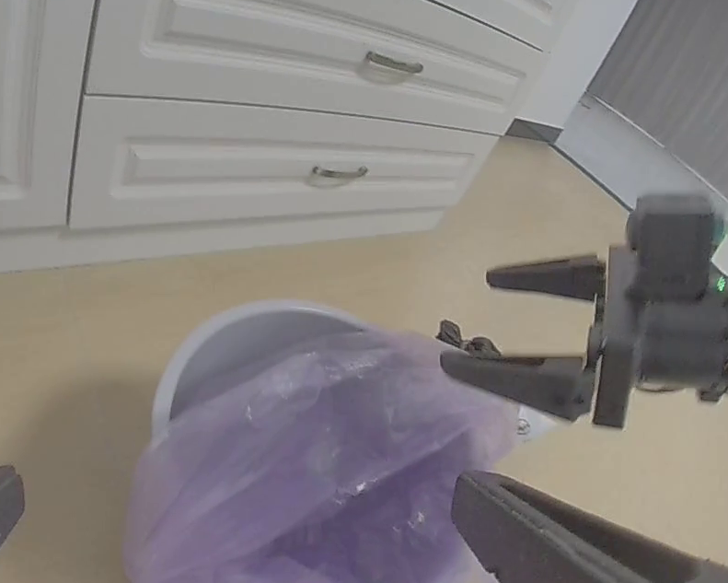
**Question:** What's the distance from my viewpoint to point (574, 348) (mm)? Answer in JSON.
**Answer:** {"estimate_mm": 1042}

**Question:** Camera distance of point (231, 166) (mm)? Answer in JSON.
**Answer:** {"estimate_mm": 593}

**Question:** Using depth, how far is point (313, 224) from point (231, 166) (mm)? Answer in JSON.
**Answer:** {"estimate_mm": 242}

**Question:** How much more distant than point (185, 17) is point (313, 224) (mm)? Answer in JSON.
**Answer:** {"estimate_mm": 414}

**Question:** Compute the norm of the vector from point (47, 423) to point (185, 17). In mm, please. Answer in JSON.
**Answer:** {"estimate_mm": 446}

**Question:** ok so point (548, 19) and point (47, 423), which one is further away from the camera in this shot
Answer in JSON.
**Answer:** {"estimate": "point (548, 19)"}

